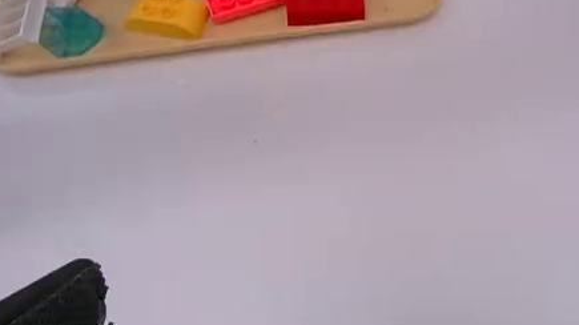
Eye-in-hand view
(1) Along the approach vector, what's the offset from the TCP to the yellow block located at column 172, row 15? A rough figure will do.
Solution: 33 cm.
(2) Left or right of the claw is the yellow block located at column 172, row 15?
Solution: Left.
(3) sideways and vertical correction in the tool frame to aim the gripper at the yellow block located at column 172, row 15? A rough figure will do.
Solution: Left by 15 cm / down by 5 cm.
